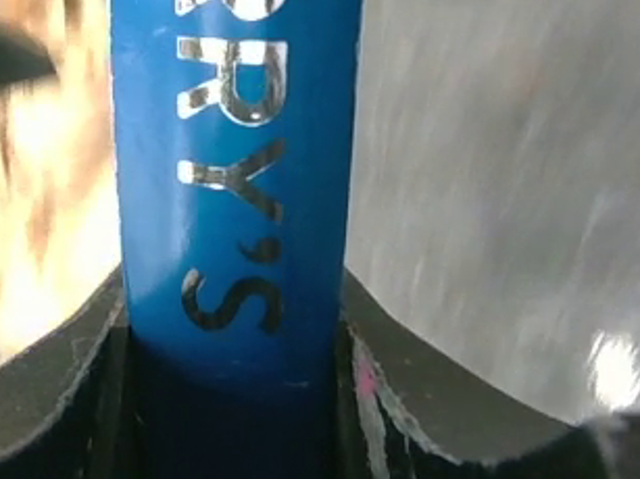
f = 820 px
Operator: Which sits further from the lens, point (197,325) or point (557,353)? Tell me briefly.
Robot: Comparing point (557,353) with point (197,325), the object at greater depth is point (557,353).
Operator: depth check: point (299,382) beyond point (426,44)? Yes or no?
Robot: No.
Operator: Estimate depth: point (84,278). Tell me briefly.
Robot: Point (84,278) lies at roughly 62.9 centimetres from the camera.
